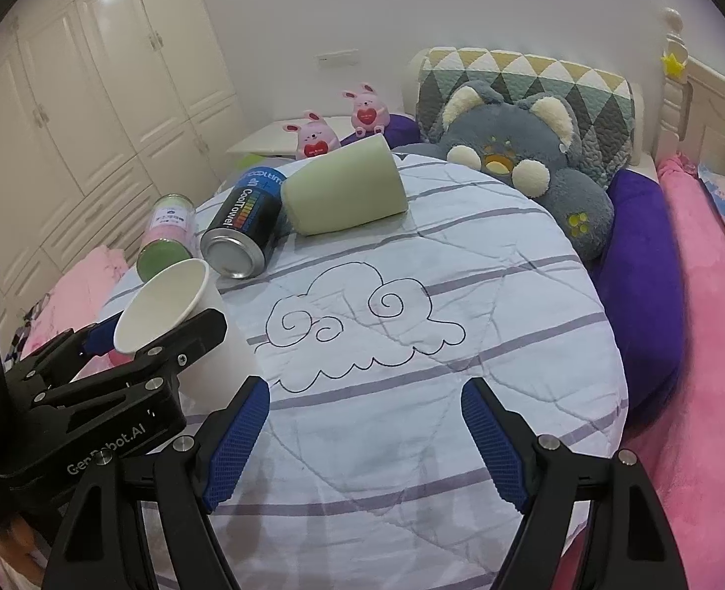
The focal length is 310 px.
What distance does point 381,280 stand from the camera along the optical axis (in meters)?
0.232

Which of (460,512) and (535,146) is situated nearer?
(460,512)

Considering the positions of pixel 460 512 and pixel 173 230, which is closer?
pixel 460 512

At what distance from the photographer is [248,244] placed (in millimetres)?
244

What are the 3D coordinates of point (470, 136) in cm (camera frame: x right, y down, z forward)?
(27.2, -40.2, 66.7)

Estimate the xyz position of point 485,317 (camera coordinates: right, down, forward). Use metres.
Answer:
(0.081, 0.015, 0.190)

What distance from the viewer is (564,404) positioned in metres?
0.139

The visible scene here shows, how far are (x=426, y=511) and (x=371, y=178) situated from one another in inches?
9.29

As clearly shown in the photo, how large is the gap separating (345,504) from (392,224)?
22.6cm

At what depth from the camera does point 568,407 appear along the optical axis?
13.7cm

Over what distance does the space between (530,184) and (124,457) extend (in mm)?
764

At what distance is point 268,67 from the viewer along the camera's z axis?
1315mm

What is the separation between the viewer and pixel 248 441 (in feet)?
0.295

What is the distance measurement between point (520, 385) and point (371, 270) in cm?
14.0

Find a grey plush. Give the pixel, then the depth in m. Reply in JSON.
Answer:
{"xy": [523, 161], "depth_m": 0.598}

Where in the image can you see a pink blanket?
(707, 310)

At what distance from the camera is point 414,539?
114 millimetres

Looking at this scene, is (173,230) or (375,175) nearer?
(375,175)

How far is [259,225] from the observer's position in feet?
0.838
